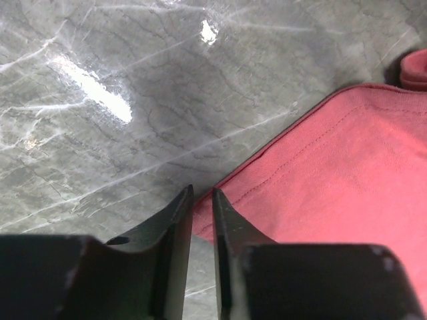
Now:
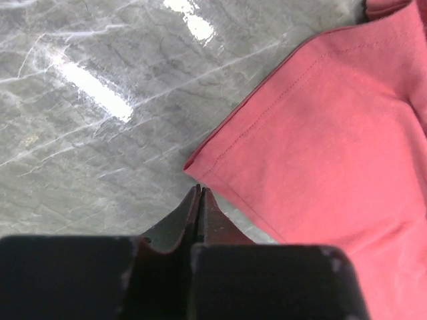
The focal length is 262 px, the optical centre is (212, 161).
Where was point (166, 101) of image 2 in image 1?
[155, 175]
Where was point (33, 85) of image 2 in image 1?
[0, 161]
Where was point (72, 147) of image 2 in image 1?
[47, 223]
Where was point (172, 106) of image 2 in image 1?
[162, 180]
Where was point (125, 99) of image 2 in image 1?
[108, 174]
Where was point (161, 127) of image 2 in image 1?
[150, 202]
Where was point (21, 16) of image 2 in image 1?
out of view
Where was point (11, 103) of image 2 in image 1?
out of view
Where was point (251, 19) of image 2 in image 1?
[257, 87]
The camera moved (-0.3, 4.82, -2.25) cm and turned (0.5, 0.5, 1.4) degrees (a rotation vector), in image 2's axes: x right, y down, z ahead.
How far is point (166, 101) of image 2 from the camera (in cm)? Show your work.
Match in image 1: (155, 175)
Lens distortion: small
Corrected for the turn = (155, 175) rotated by (-0.5, -0.5, -1.4) degrees = (153, 179)
Disparity in y = 179 − 101 = 78 px
Pixels from centre = 179 − 161 = 18 px
Depth = (focal length × move down − pixels from centre × move ahead) ÷ disparity = (262 × 4.82 − 18 × (-2.25)) ÷ 78 = (1262.84 − (-40.5)) ÷ 78 = 1303.34 ÷ 78 = 16.7 cm
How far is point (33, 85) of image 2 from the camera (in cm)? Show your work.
Match in image 1: (0, 161)
Lens distortion: small
Corrected for the turn = (0, 161) rotated by (-0.5, -0.5, -1.4) degrees = (-4, 169)
Disparity in y = 169 − 85 = 84 px
Pixels from centre = 169 − 161 = 8 px
Depth = (focal length × move down − pixels from centre × move ahead) ÷ disparity = (262 × 4.82 − 8 × (-2.25)) ÷ 84 = (1262.84 − (-18)) ÷ 84 = 1280.84 ÷ 84 = 15.2 cm
